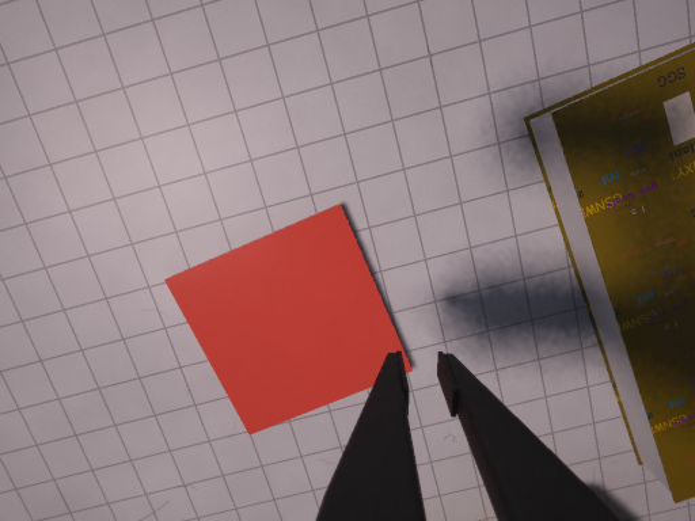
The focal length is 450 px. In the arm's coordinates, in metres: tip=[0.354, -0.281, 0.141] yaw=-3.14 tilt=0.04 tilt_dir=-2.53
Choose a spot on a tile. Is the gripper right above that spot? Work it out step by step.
Tile: pixel (289, 319)
Spot straight below the gripper: (396, 298)
Offset right in the picture ≈ -0.051 m
Offset up in the picture ≈ -0.009 m
Picture right, in the arm's axes = (cos(yaw), sin(yaw)) = (cos(-3.14), sin(-3.14)) = (-1.000, -0.002)
Picture up, in the arm's axes = (-sin(yaw), cos(yaw)) = (0.002, -1.000)
Move = offset right * picture right + offset up * picture up = -0.051 * (-1.000, -0.002) + (-0.009) * (0.002, -1.000) = (0.051, 0.009) m
Goal = tip + move = (0.354, -0.281) + (0.051, 0.009) = (0.405, -0.272) m
Length of the move = sqrt(0.051^2 + 0.009^2) = 0.052 m
Lined up (within 0.02 m)? 0.052 >= 0.02, so no
